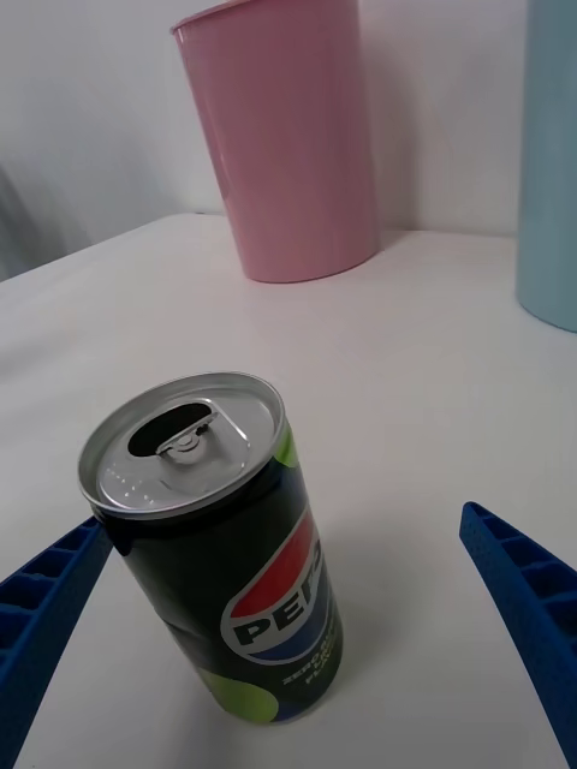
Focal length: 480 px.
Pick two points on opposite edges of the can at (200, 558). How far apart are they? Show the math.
Physical span ≈ 4.8 cm
Opposite edges: (135, 575), (315, 528)
Span in the image = sqrt((315 - 135)^2 + (575 - 528)^2) = 186 px
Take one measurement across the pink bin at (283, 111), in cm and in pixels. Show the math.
Physical span ≈ 14.5 cm
Opposite edges: (208, 146), (368, 131)
Span in the image = sqrt((368 - 208)^2 + (146 - 131)^2) = 161 px
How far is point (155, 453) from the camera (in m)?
0.115
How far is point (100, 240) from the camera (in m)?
1.175
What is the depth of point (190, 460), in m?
0.108
